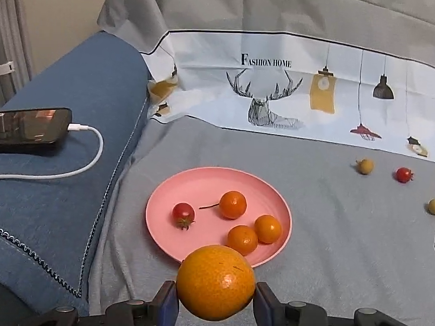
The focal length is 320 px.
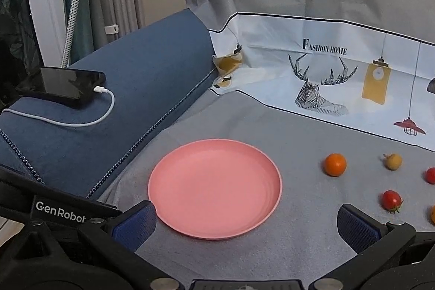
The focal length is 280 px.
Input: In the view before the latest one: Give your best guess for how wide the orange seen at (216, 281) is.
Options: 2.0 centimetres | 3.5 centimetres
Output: 3.5 centimetres
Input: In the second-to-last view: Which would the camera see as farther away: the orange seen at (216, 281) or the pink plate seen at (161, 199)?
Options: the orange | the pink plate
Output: the pink plate
